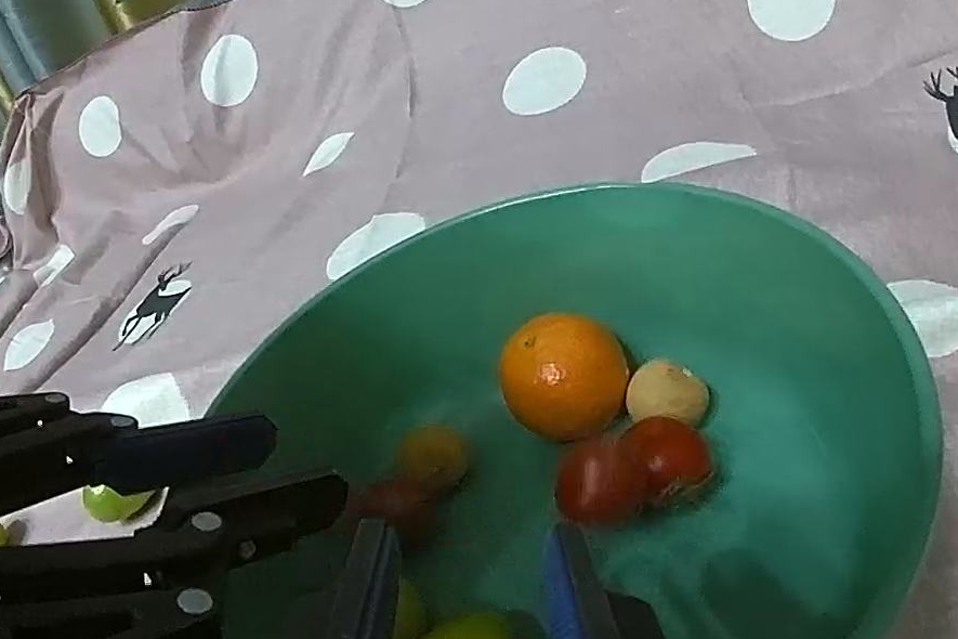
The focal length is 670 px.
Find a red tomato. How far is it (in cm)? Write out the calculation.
Pixel: (600, 481)
Edge pixels: (556, 481), (645, 481)
Span in pixels = 645 - 556 = 89 px
True span ≈ 2.8 cm
Depth = focal length × true span / span in pixels = 670 × 2.8 / 89 = 21.1 cm
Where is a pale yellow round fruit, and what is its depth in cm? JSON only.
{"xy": [660, 388], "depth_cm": 21.8}
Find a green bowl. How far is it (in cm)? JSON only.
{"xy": [786, 574], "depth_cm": 17.2}
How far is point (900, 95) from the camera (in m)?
0.334
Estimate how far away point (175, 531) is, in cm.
13.1
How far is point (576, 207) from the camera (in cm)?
22.6
